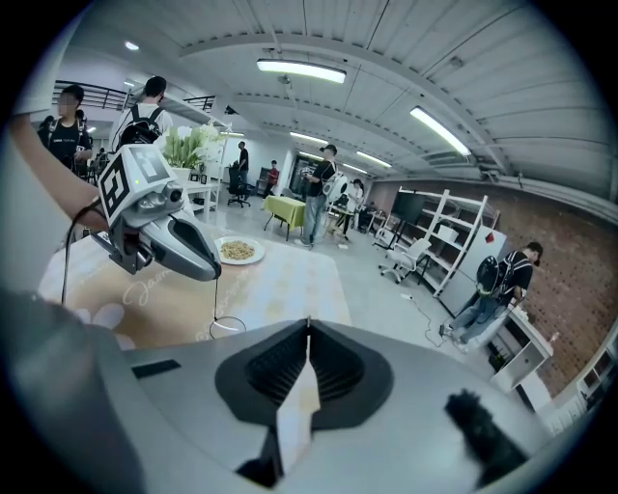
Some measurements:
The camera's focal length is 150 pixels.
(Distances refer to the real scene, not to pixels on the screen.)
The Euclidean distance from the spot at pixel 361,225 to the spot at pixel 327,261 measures 5.4 m.
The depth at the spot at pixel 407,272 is 2.6 m.
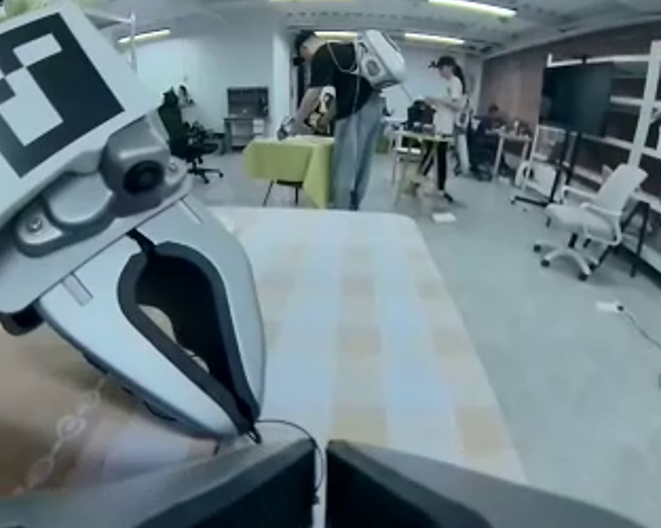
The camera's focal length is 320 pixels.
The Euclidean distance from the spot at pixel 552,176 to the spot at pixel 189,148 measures 4.8 m.
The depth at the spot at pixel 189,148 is 3.6 m.
